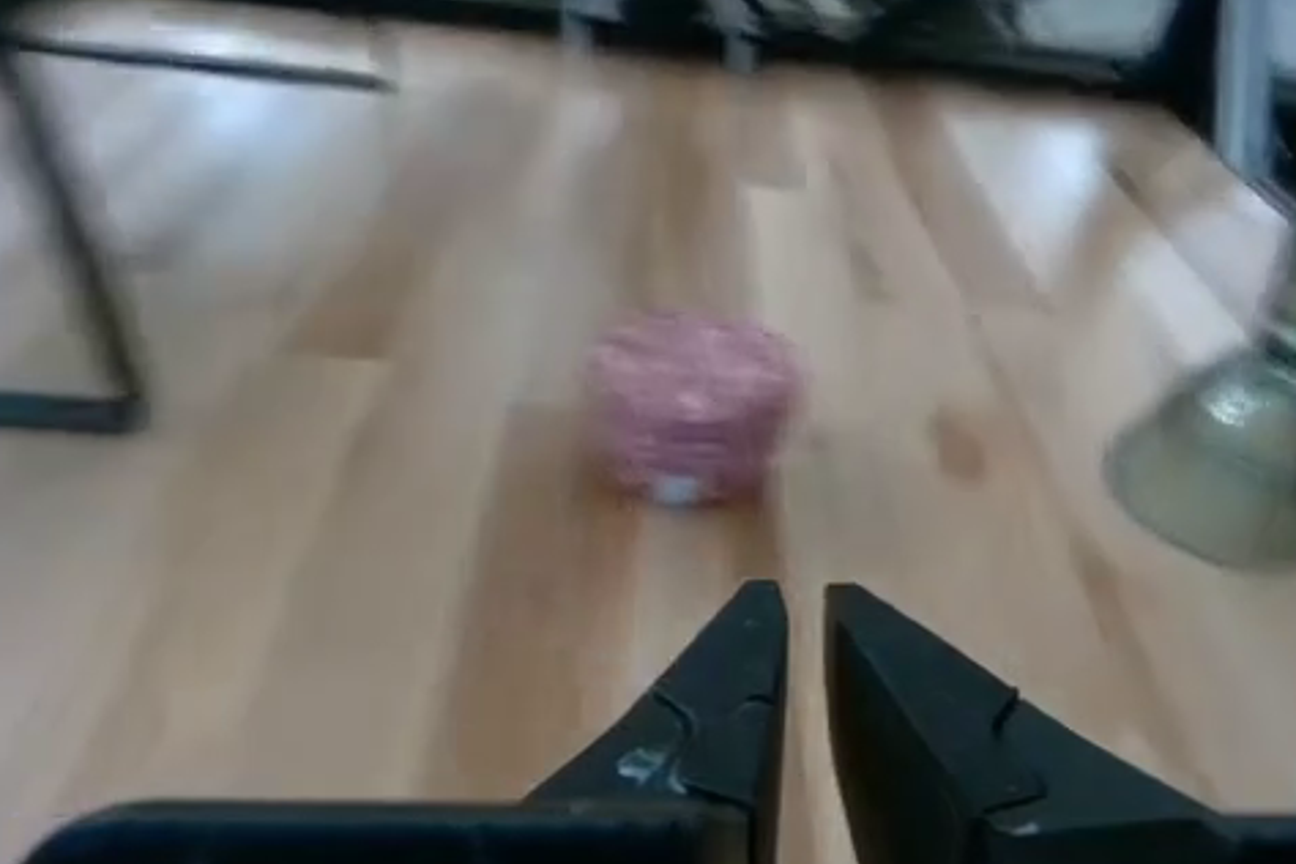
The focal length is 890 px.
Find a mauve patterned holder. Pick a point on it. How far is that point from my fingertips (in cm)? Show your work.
Where the fingertips would meet: pixel (807, 643), depth ≈ 11.0 cm
Mauve patterned holder: pixel (693, 373), depth ≈ 24.7 cm
Ahead = object depth - fingertip depth = 24.7 - 11.0 = 13.7 cm
Right of the fingertips ≈ -1.9 cm
Down from the fingertips ≈ -5.1 cm
Distance = √(ahead² + right² + down²) = √(13.7² + (-1.9)² + (-5.1)²) = 14.7 cm
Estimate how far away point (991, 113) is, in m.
0.570
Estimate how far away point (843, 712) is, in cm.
9.1
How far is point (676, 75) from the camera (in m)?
0.550
